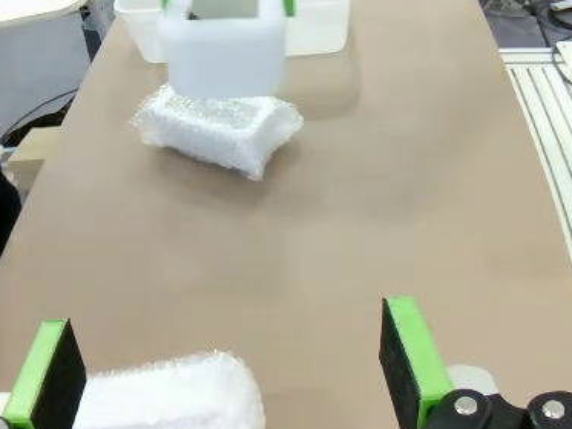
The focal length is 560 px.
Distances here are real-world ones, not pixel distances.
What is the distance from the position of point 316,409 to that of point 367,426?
44 mm

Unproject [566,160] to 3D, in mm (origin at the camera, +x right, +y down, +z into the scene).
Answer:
(415, -72, 750)

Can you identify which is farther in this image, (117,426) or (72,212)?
(72,212)

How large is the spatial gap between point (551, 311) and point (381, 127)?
28.7 cm

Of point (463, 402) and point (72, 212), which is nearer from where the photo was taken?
point (463, 402)

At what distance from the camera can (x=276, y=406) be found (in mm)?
442

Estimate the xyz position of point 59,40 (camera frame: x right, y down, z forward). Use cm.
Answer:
(-116.7, -89.6, 261.7)

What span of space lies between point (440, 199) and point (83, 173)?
410mm

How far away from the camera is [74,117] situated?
0.71m

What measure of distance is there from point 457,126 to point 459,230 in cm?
15.3

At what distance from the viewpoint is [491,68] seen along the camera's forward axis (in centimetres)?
69.1

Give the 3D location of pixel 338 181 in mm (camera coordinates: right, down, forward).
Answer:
(56, -35, 592)

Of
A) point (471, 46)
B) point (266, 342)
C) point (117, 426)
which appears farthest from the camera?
point (471, 46)

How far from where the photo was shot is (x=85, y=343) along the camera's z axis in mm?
489

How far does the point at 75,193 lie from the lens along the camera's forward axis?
614 mm

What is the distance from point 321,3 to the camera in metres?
0.66

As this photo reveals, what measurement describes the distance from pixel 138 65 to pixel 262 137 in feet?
0.96

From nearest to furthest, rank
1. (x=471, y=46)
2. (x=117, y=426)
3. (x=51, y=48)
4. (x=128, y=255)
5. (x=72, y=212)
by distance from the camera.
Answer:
(x=117, y=426) < (x=128, y=255) < (x=72, y=212) < (x=471, y=46) < (x=51, y=48)

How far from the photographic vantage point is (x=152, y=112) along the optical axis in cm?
60.7

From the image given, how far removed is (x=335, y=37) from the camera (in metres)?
0.71

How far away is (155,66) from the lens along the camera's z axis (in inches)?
29.81

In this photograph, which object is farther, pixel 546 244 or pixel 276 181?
pixel 276 181

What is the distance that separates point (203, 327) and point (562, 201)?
513mm
